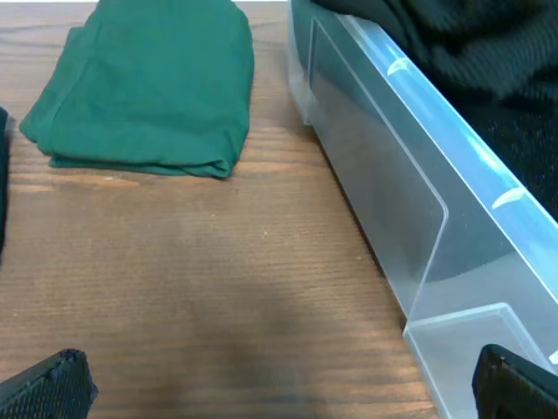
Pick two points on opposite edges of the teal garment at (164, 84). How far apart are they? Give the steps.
Physical size ≈ 16.2 cm
Endpoints: (51, 77), (249, 90)
Apparent size = sqrt((249 - 51)^2 + (90 - 77)^2) = 198 px
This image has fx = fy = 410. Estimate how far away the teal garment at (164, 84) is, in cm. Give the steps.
Depth = focal length * physical size / apparent size = 410 * 16.2 / 198 = 33.5 cm
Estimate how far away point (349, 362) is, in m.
0.223
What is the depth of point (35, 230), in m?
0.270
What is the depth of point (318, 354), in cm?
22.5
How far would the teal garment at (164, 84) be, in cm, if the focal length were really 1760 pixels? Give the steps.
Depth = focal length * physical size / apparent size = 1760 * 16.2 / 198 = 144.0 cm
